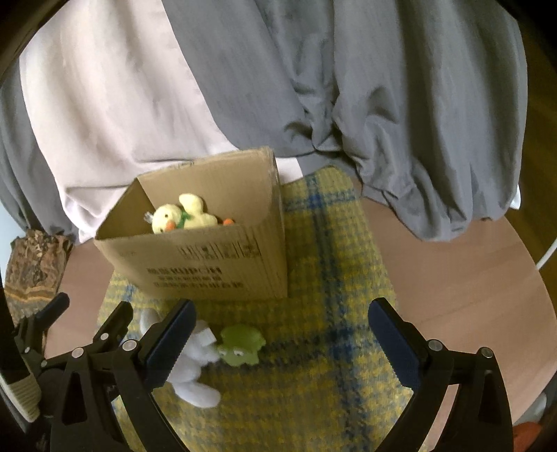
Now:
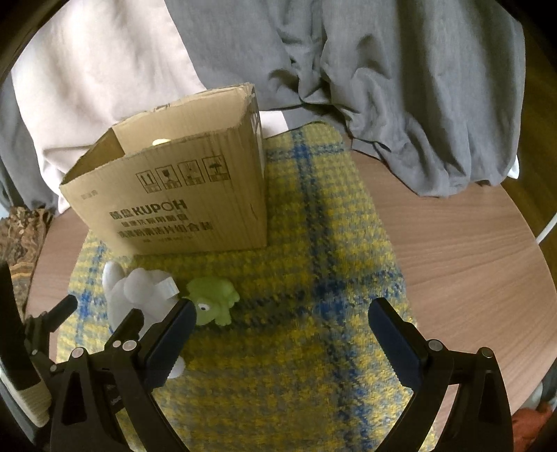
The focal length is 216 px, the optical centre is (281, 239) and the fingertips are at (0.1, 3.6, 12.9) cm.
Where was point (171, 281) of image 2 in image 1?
[209, 331]
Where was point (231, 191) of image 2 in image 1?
[261, 263]
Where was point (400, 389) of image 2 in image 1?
[397, 411]
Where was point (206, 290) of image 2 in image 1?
[239, 338]
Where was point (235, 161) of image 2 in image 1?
[265, 243]
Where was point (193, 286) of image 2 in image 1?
[227, 334]
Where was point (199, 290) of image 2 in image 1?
[233, 338]
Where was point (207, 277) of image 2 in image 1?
[238, 326]
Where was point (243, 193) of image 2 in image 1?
[270, 264]
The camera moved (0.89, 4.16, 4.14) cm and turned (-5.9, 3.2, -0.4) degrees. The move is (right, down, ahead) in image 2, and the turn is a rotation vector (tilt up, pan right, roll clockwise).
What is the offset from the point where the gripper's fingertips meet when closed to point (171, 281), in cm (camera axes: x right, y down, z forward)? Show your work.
Same point in image 1: (209, 331)
Lens distortion: too large to triangulate
Depth by eye ≈ 18.1 cm
Right of the camera ≈ -10.4 cm
Down from the camera ≈ 4.0 cm
From the fingertips = (right, down, depth) − fingertips = (-10.4, 4.0, 18.1) − (0.1, 3.6, 12.9) = (-10.5, 0.4, 5.2) cm
Between the fingers? no
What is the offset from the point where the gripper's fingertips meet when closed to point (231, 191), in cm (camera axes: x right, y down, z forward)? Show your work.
Same point in image 1: (261, 263)
Lens distortion: small
Corrected for the turn = (261, 263) rotated by (5.9, -3.2, 0.4) degrees = (249, 241)
Parallax in y = 241 − 191 = 50 px
Pixels from centre = 241 − 239 = 2 px
Depth = (focal length × move down − pixels from centre × move ahead) / parallax = (216 × 4.16 − 2 × 4.14) / 50 = (898.56 − 8.28) / 50 = 890.28 / 50 = 17.8 cm
Right of the camera ≈ -4.3 cm
Down from the camera ≈ -4.1 cm
From the fingertips = (right, down, depth) − fingertips = (-4.3, -4.1, 17.8) − (0.1, 3.6, 12.9) = (-4.4, -7.7, 4.9) cm
Between the fingers? no
